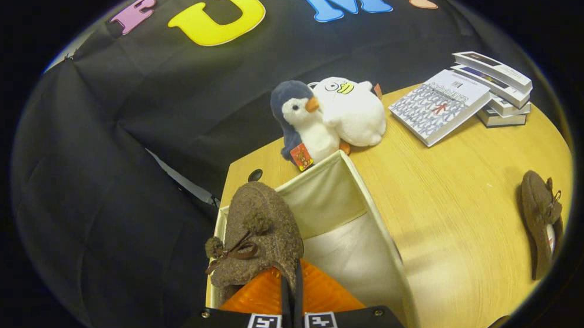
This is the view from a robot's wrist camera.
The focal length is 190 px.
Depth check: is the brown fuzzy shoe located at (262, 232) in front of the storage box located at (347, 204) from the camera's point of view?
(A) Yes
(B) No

(A) Yes

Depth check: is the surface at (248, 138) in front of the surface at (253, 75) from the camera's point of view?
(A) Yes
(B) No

(B) No

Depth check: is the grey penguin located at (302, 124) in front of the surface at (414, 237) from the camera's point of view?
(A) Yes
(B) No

(B) No

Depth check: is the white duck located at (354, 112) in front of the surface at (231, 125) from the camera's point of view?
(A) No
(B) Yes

(B) Yes

